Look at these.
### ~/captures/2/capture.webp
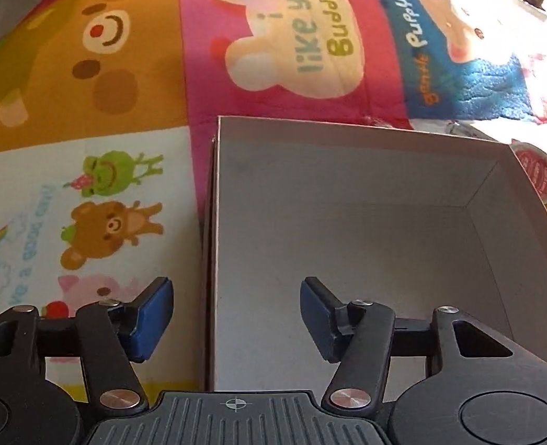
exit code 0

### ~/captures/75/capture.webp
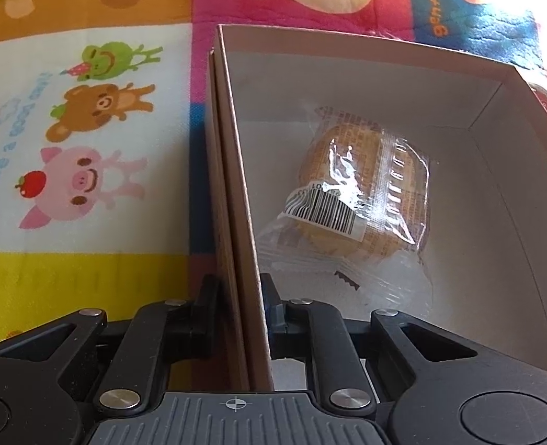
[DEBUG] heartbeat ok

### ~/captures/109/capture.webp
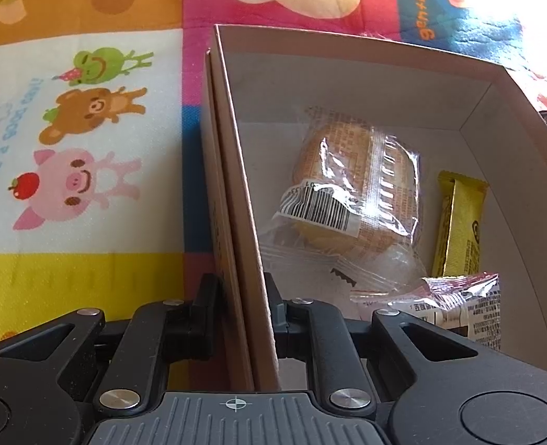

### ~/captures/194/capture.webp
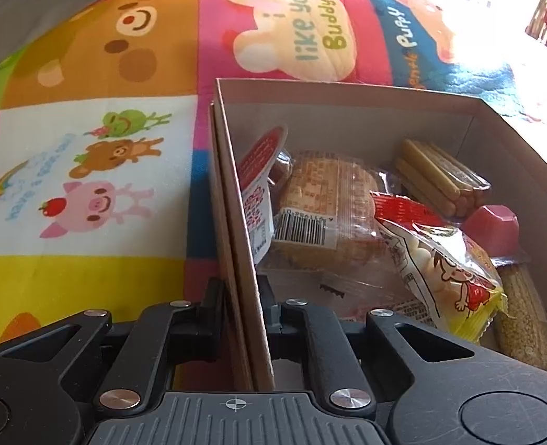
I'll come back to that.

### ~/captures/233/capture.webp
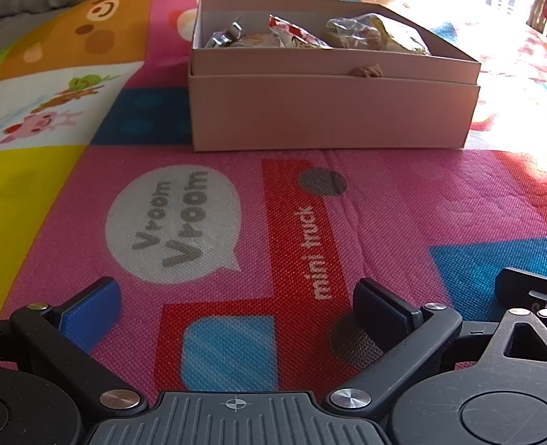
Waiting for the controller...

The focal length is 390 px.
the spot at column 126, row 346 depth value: 13.8cm
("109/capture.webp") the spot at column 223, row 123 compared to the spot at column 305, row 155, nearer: the spot at column 223, row 123
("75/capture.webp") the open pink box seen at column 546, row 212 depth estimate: 18.8cm
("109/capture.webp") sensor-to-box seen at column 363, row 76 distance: 20.8cm
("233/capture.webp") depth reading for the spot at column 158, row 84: 32.3cm
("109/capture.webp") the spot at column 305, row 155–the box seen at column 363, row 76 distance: 6.6cm
